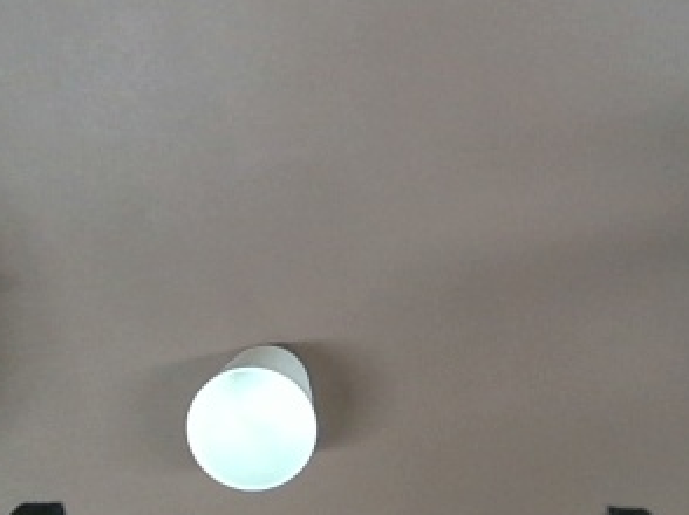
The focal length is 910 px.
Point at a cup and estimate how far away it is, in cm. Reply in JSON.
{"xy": [251, 420], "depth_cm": 52.9}
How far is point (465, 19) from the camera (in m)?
0.590
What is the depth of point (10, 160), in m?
0.596
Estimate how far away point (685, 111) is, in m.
0.602
